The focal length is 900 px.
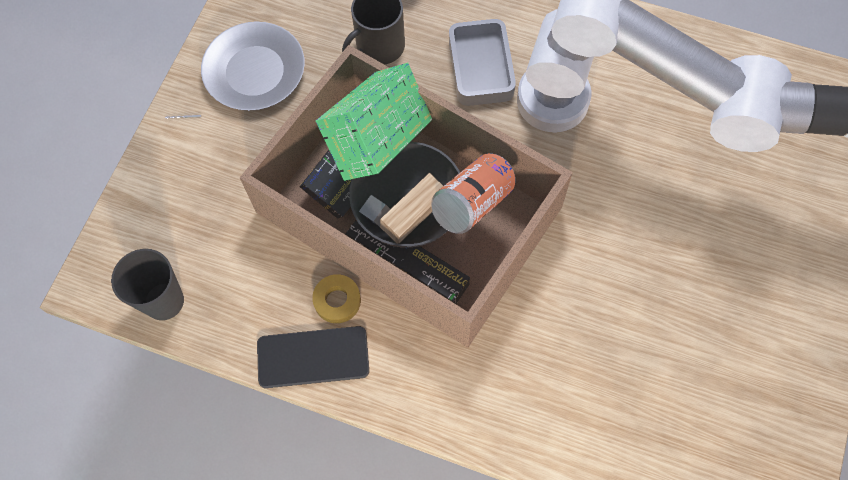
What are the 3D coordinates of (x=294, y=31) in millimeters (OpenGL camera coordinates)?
(-213, 342, -1475)

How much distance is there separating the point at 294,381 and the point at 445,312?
24.0cm

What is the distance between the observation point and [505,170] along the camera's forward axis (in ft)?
4.027

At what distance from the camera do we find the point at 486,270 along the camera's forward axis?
131.0cm

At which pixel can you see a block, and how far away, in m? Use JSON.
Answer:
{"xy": [410, 209], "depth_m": 1.229}

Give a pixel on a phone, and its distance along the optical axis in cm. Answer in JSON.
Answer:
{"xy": [312, 357], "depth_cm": 126.0}

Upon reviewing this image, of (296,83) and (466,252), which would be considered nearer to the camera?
(466,252)

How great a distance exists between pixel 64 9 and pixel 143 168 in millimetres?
1121

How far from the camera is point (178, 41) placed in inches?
88.13

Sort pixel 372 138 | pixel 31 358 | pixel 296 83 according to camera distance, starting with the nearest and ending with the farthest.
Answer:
pixel 372 138 → pixel 296 83 → pixel 31 358

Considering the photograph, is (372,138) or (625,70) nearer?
(372,138)

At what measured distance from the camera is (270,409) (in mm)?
1889

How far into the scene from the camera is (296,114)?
4.196 ft

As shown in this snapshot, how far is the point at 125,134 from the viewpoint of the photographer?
2.142 metres

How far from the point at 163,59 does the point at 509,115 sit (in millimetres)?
1151

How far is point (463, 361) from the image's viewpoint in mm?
1263

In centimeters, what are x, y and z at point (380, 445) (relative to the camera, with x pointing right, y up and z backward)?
(-9.0, -42.5, -185.7)

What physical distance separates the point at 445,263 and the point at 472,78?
333mm

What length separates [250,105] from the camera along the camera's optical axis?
1405 mm
